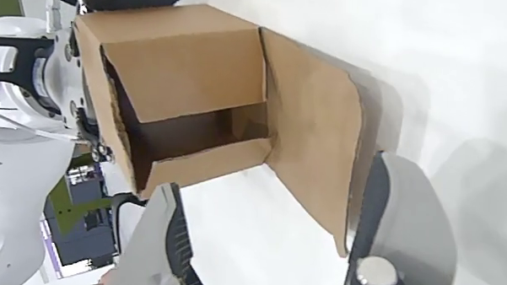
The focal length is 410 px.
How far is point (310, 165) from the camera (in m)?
0.187
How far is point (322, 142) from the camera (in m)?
0.172
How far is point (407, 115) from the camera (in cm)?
13.4
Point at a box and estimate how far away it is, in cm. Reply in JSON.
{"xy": [195, 92], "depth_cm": 19.7}
